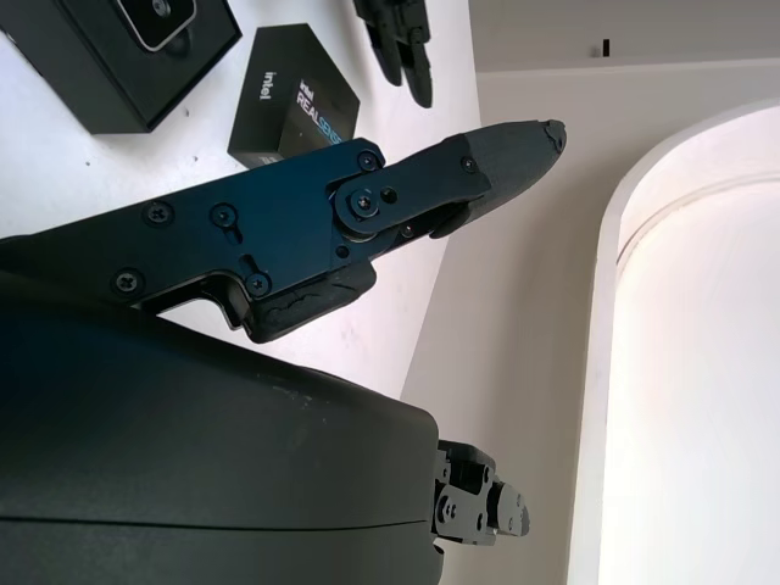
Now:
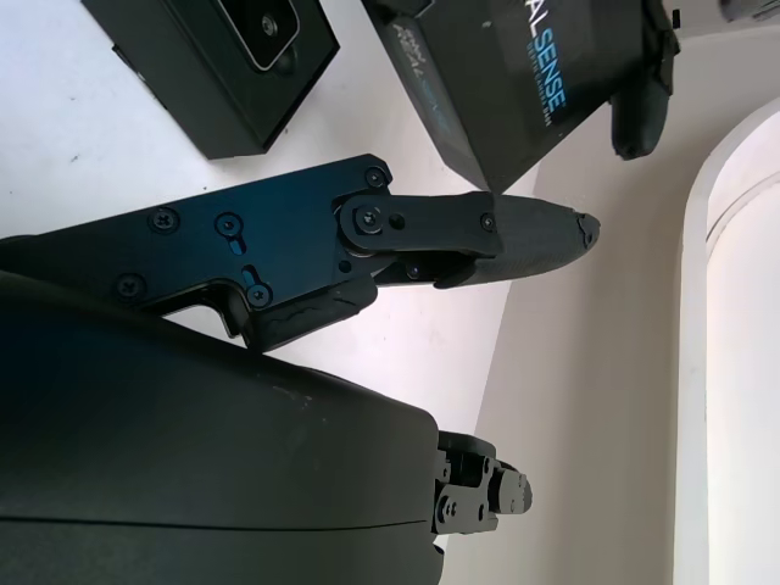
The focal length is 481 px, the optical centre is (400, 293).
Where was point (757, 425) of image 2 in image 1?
[652, 428]
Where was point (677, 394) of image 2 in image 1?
[581, 397]
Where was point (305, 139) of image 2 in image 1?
[210, 125]
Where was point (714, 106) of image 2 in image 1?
[634, 132]
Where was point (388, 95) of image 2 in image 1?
hidden
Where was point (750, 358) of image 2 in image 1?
[650, 366]
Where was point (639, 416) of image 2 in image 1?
[550, 418]
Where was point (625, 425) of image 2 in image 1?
[537, 427]
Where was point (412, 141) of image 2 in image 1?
hidden
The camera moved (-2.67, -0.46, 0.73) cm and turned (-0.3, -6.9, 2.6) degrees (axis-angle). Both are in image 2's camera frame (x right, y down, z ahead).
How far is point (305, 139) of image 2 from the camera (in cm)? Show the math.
In image 1: (210, 125)
Lens distortion: small
Without the rotation = (210, 125) rotated by (0.3, 6.9, -2.6) degrees = (267, 136)
Parallax in x = 267 − 305 = -38 px
Pixels from centre = 267 − 400 = -133 px
Depth = (focal length × move right − pixels from centre × move ahead) / parallax = (481 × (-2.67) − (-133) × 0.73) / (-38) = (-1284.27 − (-97.09)) / (-38) = -1187.18 / (-38) = 31.2 cm
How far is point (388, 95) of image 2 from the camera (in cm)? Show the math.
In image 1: hidden, so can't triangulate
Depth by eye ≈ 39.5 cm
